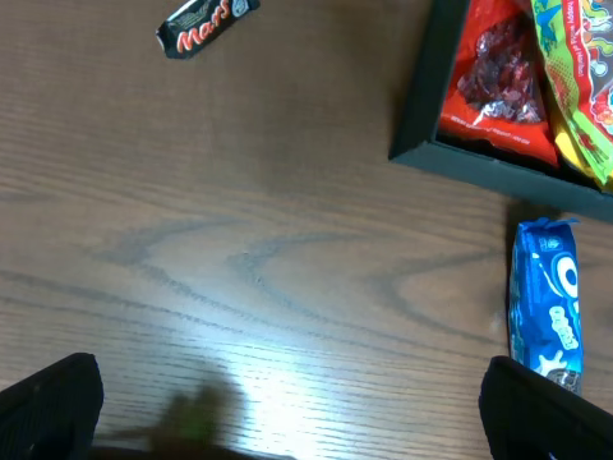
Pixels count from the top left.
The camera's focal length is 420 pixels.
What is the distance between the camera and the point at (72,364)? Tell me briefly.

The point at (72,364) appears at a camera distance of 84 mm.

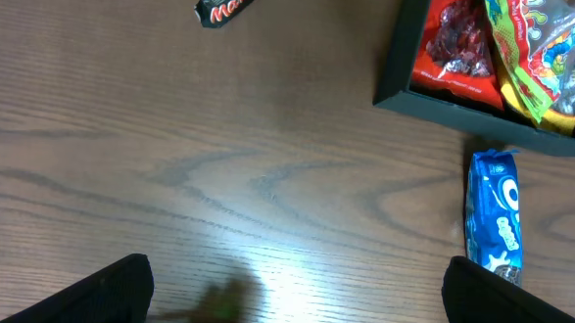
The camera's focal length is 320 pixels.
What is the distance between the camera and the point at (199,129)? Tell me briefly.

The point at (199,129) appears at a camera distance of 327 mm.

